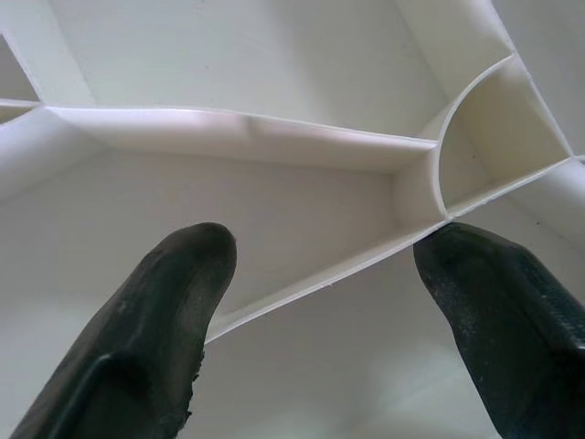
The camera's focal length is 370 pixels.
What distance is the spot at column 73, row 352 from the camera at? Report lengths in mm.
About 59mm.

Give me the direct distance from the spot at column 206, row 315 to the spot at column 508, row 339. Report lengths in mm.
About 61mm.

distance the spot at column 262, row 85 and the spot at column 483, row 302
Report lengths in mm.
About 98mm.

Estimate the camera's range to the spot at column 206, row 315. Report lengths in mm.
About 80mm.

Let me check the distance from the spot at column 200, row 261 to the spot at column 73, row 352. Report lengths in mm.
About 28mm.

